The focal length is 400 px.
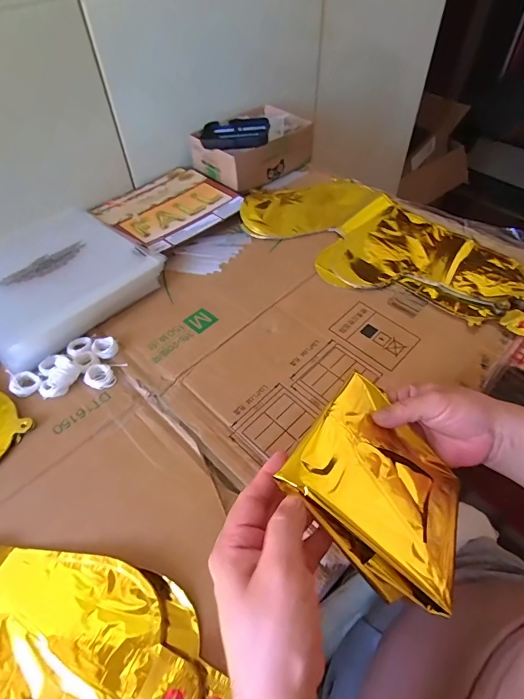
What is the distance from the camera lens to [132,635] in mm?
293

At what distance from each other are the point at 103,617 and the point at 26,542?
0.096 meters

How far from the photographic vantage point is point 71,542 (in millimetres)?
339

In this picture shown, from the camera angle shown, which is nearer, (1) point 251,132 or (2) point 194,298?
(2) point 194,298

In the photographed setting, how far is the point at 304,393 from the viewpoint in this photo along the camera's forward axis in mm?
434

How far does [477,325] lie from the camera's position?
48.8cm

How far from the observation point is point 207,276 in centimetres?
55.2

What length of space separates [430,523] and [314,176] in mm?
611

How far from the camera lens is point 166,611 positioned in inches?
11.94

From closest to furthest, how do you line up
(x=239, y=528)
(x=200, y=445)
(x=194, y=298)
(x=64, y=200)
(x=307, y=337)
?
1. (x=239, y=528)
2. (x=200, y=445)
3. (x=307, y=337)
4. (x=194, y=298)
5. (x=64, y=200)

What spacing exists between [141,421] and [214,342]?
0.407 ft

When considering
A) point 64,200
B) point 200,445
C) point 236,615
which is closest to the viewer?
point 236,615

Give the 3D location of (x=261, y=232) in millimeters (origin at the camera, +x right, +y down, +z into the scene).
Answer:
(-1, -179, 607)

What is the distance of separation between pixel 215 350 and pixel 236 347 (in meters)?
0.025

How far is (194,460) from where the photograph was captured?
388 mm

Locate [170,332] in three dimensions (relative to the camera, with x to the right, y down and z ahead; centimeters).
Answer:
(-11.2, -2.1, 48.7)

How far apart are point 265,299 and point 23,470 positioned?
0.328 metres

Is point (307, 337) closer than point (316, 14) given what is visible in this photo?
Yes

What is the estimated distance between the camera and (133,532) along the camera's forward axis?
34.8cm

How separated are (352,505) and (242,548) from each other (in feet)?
0.265

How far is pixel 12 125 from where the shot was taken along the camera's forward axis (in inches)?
22.65

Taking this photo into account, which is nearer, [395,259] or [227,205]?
[395,259]

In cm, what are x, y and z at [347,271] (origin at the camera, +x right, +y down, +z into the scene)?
(11.9, -10.8, 54.9)
